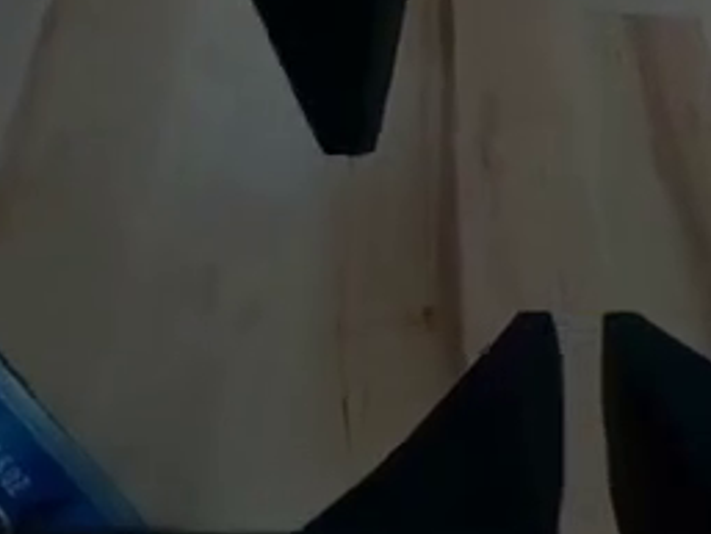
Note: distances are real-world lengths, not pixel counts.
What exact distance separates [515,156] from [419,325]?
0.225 feet

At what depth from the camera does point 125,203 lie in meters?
0.277

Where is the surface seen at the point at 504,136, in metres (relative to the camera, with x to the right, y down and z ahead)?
(0.049, -0.042, 0.288)

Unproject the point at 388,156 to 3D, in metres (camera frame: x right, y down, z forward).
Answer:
(0.011, -0.035, 0.285)

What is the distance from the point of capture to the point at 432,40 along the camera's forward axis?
311 mm

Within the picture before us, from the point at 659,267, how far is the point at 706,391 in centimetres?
19.1

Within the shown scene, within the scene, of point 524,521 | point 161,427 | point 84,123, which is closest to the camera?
point 524,521

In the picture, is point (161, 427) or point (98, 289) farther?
point (98, 289)

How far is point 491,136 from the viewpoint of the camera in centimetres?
28.8

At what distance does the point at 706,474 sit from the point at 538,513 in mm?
14

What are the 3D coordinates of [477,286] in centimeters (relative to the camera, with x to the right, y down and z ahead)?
(3.6, 0.6, 25.9)

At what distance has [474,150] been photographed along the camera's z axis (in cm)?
28.5

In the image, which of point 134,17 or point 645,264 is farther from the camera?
point 134,17

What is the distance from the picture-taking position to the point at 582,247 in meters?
0.265

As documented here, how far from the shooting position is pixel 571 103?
0.966 feet

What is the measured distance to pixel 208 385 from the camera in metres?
0.246

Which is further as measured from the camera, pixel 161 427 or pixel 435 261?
pixel 435 261

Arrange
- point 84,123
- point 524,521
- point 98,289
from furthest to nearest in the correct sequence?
point 84,123 → point 98,289 → point 524,521

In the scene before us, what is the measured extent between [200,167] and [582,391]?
13.3 centimetres

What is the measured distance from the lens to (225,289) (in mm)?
261

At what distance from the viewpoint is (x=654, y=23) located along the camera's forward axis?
1.030 ft

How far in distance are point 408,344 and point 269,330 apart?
1.49 inches

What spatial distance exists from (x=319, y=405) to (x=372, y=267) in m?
0.044
